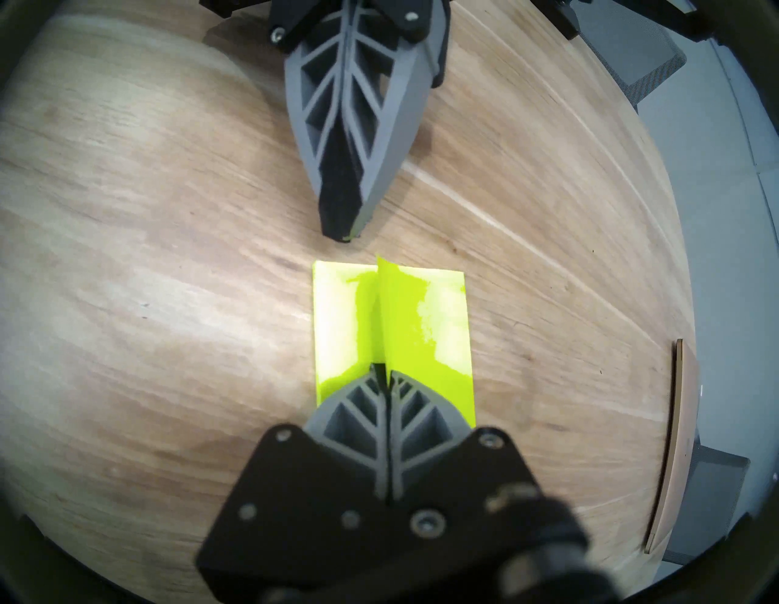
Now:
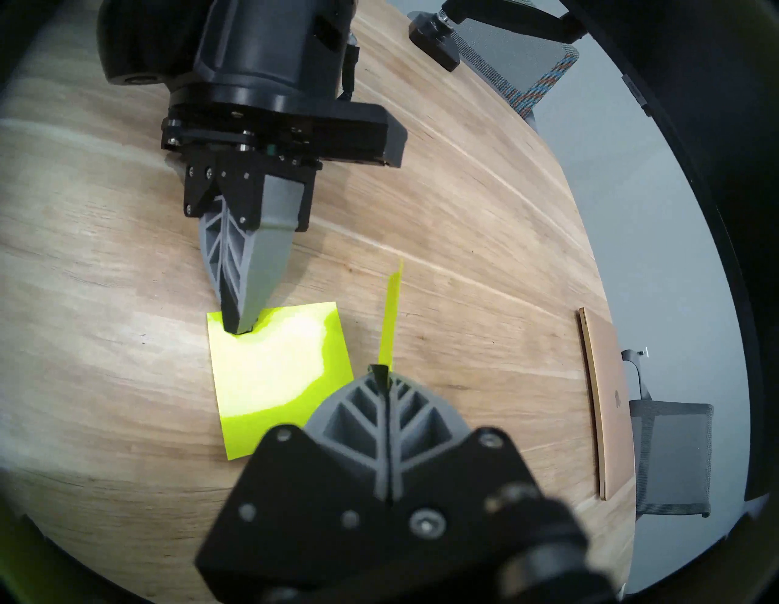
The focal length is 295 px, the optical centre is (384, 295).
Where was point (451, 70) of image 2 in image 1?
[569, 38]
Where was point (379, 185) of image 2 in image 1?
[499, 143]
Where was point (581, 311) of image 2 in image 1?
[679, 342]
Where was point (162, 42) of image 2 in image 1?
moved
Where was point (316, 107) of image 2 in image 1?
out of view
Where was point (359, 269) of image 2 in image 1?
[466, 251]
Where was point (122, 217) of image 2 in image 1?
[147, 125]
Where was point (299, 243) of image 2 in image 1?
[393, 200]
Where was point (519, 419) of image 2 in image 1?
[606, 469]
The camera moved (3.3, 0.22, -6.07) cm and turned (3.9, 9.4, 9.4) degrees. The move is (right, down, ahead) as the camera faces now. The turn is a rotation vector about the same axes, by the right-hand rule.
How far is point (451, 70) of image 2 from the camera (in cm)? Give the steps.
Same point in image 1: (569, 38)
Lens distortion: too large to triangulate
Estimated depth ≈ 46.5 cm
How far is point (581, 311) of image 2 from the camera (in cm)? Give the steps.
Same point in image 1: (679, 342)
Lens distortion: too large to triangulate
Estimated depth ≈ 46.2 cm
